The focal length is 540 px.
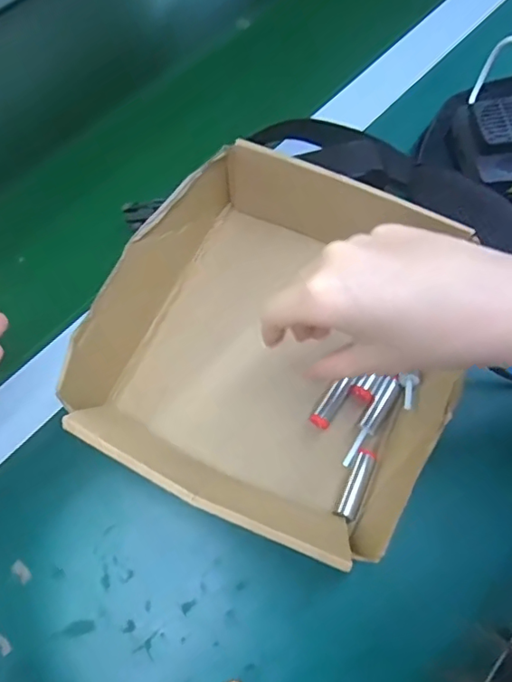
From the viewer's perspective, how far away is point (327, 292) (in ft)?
0.787

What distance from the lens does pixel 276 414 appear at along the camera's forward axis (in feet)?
1.207

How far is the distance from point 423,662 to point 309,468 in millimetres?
128

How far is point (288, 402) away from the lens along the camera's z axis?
370mm

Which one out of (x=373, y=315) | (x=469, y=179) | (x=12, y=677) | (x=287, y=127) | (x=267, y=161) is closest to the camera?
(x=373, y=315)

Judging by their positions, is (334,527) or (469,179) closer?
(334,527)

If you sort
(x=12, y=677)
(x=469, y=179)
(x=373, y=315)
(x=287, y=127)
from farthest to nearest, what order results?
(x=287, y=127)
(x=469, y=179)
(x=12, y=677)
(x=373, y=315)

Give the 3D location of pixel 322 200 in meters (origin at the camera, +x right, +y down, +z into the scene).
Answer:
(0.046, -0.097, 0.375)

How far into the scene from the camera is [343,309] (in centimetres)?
24.0

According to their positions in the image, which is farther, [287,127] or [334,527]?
[287,127]

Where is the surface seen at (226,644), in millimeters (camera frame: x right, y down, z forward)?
(-17, 175, 311)

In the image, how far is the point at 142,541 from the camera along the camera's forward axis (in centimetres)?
32.8

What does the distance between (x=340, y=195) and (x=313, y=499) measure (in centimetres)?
20.0

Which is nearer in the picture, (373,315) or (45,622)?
(373,315)

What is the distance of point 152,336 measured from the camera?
1.229ft

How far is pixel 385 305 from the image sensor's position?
23.3cm

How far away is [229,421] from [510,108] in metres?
0.311

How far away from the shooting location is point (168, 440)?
0.355 meters

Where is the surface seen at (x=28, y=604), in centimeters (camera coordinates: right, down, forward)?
(-13.3, 15.4, 31.6)

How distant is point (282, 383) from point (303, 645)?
0.159 meters

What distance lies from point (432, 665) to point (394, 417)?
0.144 metres

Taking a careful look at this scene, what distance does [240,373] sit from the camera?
0.377 meters

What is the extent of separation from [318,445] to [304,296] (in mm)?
145
